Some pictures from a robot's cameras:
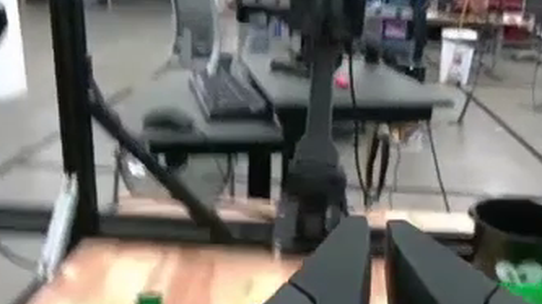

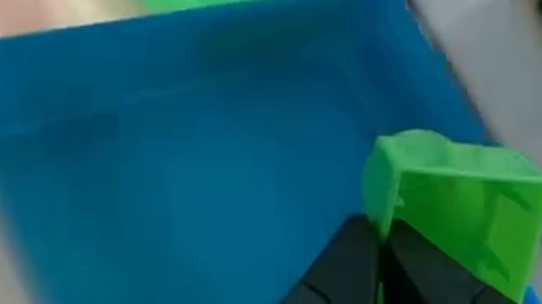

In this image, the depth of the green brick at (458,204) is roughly 0.1 meters.
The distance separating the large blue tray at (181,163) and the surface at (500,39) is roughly 2.2 meters.
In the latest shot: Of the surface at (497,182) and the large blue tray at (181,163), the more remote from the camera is the large blue tray at (181,163).
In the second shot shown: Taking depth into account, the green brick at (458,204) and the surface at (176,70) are 0.2 meters apart.
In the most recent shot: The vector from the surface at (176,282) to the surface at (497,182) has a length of 0.2 meters.
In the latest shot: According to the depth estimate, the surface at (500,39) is 2.2 meters from the camera.
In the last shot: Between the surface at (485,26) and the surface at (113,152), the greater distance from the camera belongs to the surface at (485,26).
